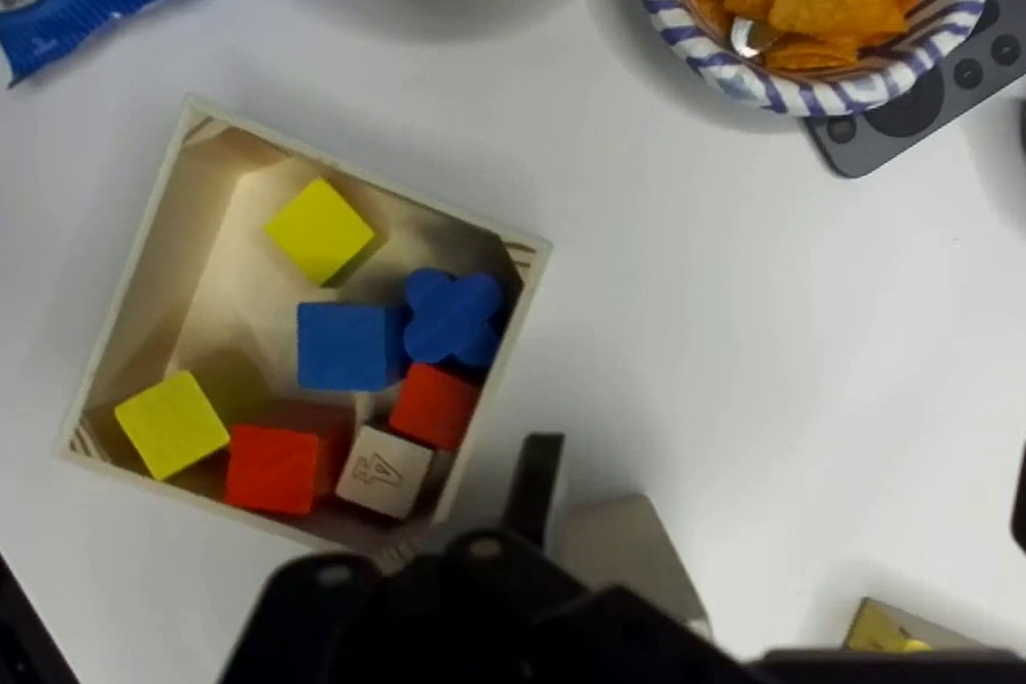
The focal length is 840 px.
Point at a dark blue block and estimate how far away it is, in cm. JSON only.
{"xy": [349, 335], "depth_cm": 29.2}
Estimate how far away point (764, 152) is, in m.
0.36
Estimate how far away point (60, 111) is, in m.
0.33
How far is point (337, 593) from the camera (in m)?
0.10
